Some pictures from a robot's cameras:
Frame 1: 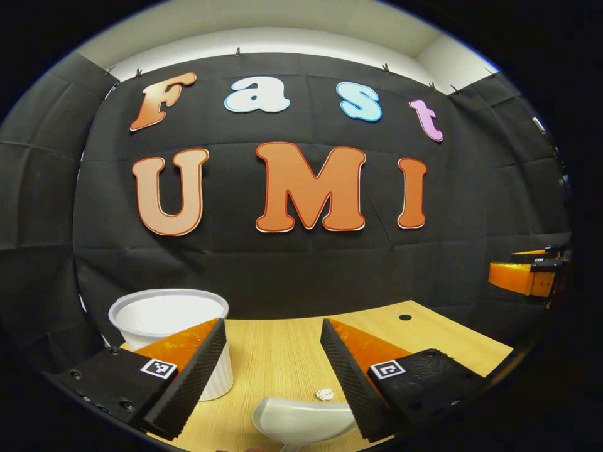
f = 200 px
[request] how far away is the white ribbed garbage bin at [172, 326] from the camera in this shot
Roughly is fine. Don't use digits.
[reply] twelve inches
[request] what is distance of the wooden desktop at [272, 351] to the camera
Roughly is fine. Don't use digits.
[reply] sixteen inches
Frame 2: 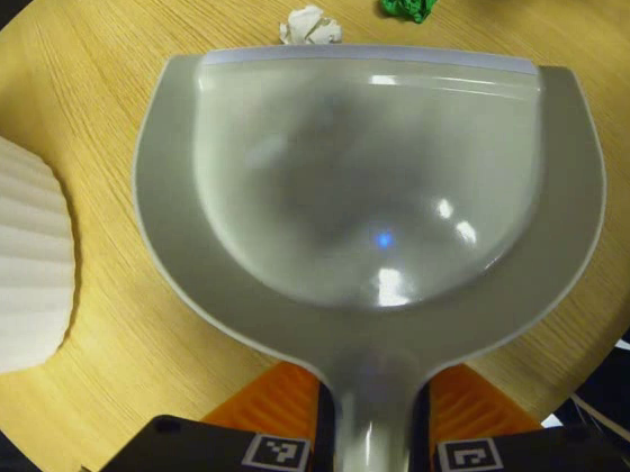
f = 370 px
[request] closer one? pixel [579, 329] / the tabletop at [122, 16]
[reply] pixel [579, 329]
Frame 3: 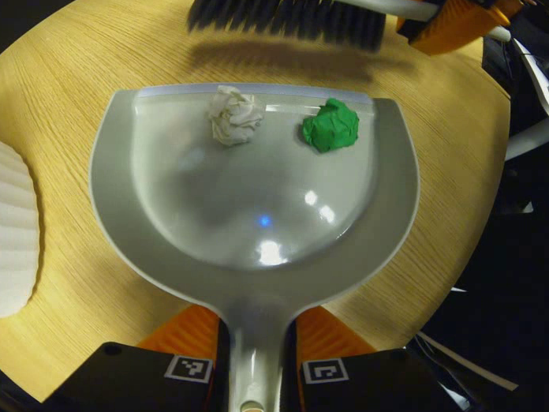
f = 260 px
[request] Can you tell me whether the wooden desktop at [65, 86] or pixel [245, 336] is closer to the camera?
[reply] pixel [245, 336]
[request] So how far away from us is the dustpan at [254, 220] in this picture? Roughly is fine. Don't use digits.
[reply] six inches
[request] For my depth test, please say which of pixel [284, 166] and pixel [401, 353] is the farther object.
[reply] pixel [284, 166]
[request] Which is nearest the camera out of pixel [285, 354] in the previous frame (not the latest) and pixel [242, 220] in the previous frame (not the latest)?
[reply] pixel [285, 354] in the previous frame (not the latest)
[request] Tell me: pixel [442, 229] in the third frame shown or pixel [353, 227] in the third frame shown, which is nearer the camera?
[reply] pixel [353, 227] in the third frame shown
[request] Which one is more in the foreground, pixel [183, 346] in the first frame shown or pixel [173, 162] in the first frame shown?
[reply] pixel [183, 346] in the first frame shown
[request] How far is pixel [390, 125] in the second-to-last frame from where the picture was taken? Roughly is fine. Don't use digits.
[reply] six inches
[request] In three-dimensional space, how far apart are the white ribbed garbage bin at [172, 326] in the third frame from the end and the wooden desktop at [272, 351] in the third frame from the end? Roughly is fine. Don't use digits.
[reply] ten inches
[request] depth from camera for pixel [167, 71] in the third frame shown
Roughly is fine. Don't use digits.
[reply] seven inches
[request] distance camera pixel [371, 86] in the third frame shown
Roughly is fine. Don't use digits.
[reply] eight inches
